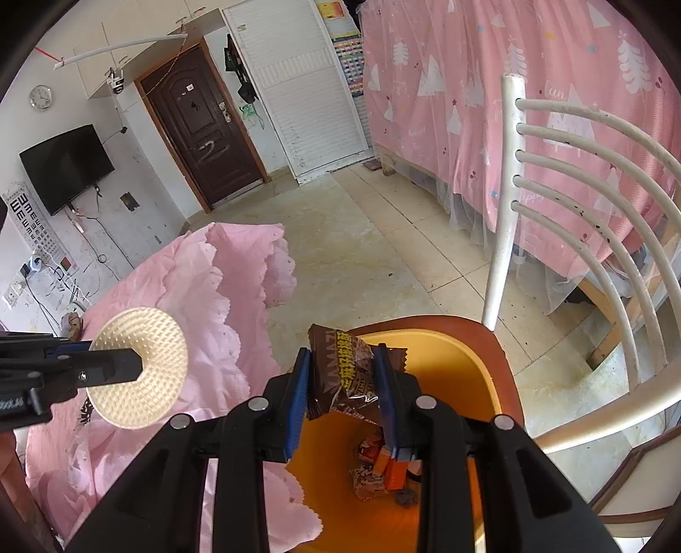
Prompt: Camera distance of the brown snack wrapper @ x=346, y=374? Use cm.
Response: It's roughly 10.5 cm from the lens.

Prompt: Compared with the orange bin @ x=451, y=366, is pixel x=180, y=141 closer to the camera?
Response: no

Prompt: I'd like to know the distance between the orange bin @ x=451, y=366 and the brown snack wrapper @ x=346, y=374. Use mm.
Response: It comes to 171 mm.

